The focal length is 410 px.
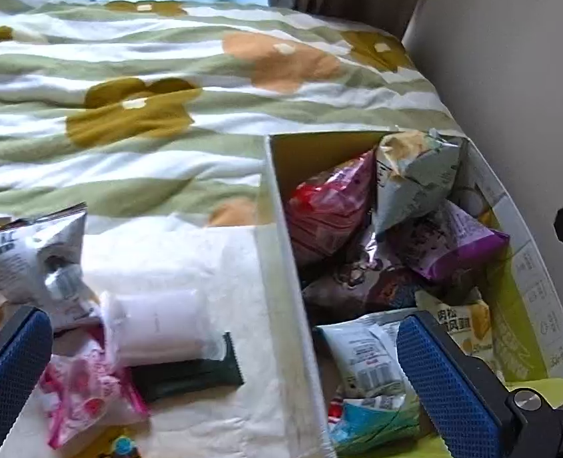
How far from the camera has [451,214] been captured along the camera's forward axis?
421mm

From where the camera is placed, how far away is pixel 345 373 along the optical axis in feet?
1.02

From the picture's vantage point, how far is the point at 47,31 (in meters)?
0.85

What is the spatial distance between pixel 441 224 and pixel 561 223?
0.797 ft

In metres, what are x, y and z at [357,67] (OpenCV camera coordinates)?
(0.210, -0.424, 1.027)

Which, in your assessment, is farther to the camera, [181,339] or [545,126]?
[545,126]

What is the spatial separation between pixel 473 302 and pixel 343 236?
17.0 centimetres

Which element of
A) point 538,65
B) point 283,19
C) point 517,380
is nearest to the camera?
point 517,380

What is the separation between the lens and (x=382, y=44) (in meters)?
1.21

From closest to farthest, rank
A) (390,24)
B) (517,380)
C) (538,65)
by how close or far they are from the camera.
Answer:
(517,380) < (538,65) < (390,24)

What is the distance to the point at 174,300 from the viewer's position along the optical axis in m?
0.36

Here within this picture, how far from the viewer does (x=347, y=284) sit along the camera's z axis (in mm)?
371

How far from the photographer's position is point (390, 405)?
0.972 ft

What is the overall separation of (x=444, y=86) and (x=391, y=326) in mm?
1142

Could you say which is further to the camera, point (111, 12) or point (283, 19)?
point (283, 19)

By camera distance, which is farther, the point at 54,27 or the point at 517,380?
the point at 54,27

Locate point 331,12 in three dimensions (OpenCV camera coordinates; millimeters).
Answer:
(209, -798, 1382)

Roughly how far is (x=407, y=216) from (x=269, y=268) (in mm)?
145

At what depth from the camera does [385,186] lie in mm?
374

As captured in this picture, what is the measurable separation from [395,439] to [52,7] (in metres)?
1.29

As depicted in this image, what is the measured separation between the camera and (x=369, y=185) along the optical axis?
1.324 feet

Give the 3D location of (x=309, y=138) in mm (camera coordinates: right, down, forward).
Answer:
(29, -88, 398)

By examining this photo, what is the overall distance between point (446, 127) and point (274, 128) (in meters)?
0.47
